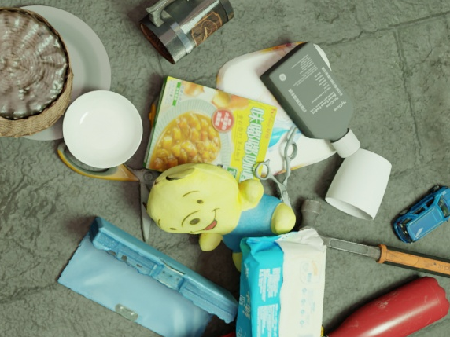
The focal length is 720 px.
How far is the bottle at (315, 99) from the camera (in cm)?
106.8
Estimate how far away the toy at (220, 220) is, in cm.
100.5
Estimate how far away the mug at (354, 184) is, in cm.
111.8
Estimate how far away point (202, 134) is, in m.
1.014
